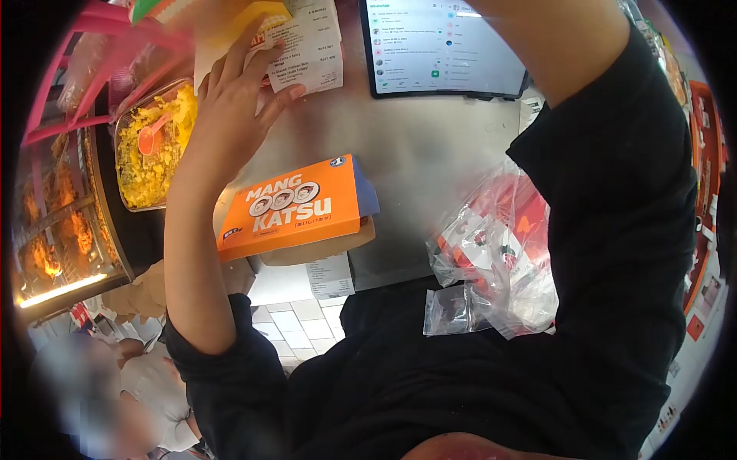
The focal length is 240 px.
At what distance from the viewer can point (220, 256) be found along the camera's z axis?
230 mm

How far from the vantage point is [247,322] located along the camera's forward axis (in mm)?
263

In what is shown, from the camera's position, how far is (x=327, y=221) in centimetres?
22.3

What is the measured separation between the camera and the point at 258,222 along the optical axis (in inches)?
9.43

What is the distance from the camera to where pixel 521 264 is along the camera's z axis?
0.919 ft

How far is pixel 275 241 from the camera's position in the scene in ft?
0.73

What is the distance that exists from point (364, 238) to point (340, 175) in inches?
4.70

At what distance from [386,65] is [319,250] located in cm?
28.4

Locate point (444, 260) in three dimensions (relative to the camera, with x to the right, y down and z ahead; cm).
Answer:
(9.8, 4.9, 32.2)

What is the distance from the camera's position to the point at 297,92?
188 millimetres

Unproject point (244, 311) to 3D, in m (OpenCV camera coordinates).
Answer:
(-0.180, 0.119, 0.276)

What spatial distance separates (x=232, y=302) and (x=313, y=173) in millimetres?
209

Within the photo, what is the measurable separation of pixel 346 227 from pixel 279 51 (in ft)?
0.62

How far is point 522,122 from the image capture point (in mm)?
412

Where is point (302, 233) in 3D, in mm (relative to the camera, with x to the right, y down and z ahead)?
(-69, 8, 220)

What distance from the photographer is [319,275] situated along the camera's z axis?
0.41 m
